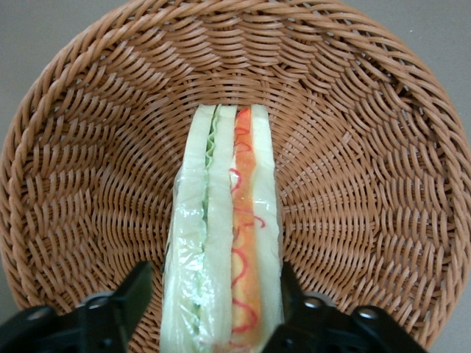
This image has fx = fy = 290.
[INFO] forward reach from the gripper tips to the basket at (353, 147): 5.3 cm.
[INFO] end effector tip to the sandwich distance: 4.2 cm.
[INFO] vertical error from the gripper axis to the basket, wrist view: 6.8 cm up.
